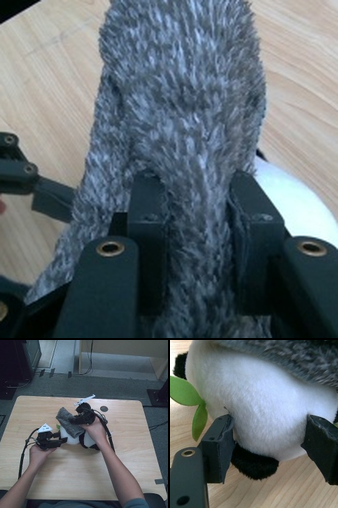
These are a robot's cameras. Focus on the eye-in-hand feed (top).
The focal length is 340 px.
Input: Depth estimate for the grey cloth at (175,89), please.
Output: Estimated at 9.7 cm.
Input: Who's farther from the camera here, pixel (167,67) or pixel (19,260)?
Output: Pixel (19,260) is farther.
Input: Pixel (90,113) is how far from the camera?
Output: That's 30.6 cm.
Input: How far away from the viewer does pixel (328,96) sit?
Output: I'd estimate 27.9 cm.
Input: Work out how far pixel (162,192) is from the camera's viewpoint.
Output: Roughly 8.9 cm from the viewpoint.
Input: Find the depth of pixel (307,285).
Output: About 6.1 cm from the camera.
